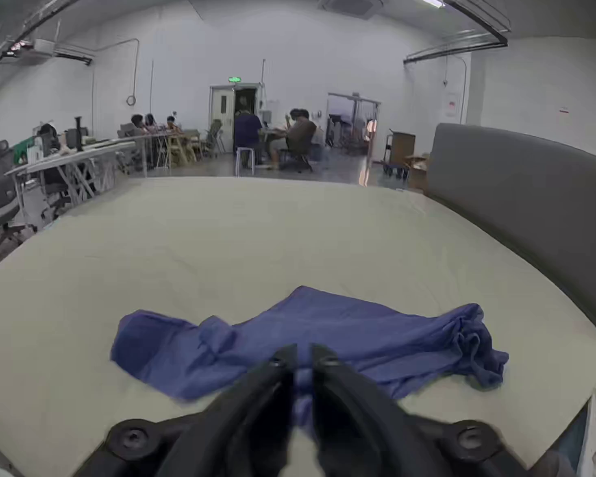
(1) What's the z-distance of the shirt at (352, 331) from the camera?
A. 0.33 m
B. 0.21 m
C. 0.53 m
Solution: A.
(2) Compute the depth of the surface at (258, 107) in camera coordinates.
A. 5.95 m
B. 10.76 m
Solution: A.
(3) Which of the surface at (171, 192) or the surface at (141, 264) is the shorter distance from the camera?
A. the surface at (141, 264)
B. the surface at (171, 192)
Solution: A.
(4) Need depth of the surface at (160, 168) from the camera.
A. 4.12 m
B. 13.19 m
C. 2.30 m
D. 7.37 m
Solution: A.
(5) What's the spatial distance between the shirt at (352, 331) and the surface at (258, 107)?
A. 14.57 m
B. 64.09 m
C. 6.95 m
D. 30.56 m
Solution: C.
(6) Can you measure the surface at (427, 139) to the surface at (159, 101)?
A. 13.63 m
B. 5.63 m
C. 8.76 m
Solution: C.
